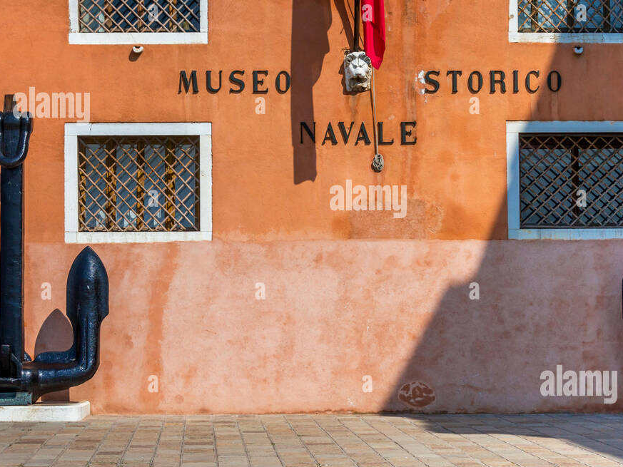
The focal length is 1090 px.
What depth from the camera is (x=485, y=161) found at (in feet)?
34.1

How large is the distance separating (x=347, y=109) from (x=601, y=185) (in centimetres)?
258

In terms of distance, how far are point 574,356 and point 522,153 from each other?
2.01 m

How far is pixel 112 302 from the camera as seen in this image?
33.8ft

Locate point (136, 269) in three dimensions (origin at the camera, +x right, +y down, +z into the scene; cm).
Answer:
(-163, 34, 1032)

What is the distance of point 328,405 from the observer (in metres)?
10.3

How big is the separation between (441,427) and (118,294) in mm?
3265

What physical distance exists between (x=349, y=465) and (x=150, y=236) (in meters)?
3.93

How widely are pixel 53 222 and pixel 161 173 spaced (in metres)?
1.10

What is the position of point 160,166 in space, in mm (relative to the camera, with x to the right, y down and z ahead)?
(-1428, -638, 10478)

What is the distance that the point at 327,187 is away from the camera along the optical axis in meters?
10.4

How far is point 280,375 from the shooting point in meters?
10.3

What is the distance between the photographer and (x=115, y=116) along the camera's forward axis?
10.4m

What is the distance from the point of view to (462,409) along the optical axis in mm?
10285

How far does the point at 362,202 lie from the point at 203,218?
4.95 ft

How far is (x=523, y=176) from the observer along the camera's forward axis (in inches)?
413

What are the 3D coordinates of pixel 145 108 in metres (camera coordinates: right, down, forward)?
(-1.56, -1.18, 10.43)

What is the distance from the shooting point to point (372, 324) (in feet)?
33.8
